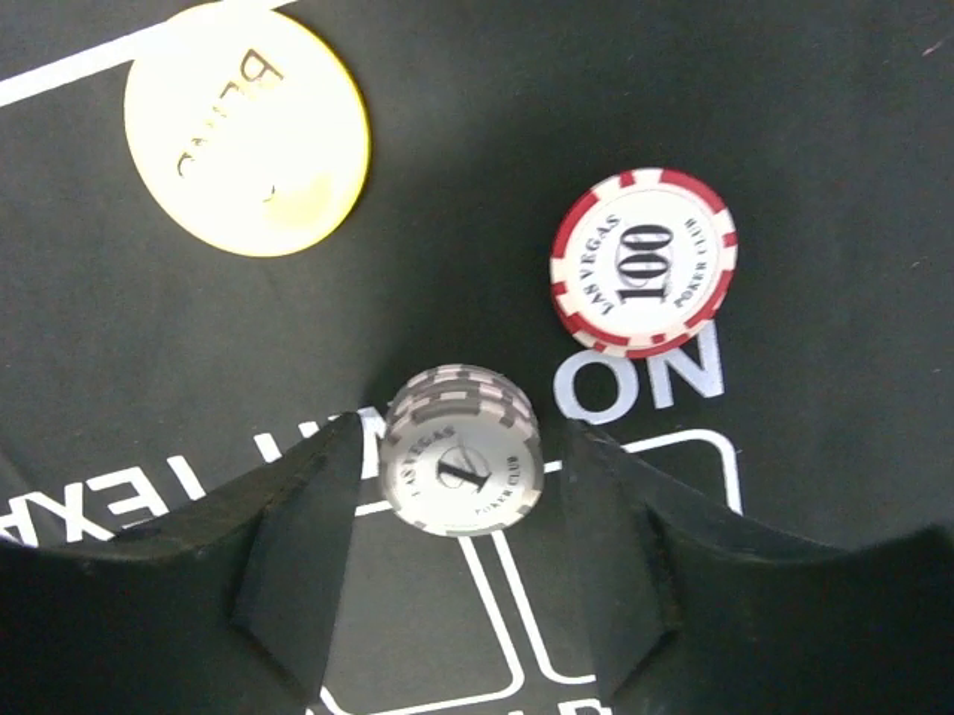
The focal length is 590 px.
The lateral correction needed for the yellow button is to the left.
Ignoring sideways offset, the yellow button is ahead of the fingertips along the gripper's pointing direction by three centimetres.
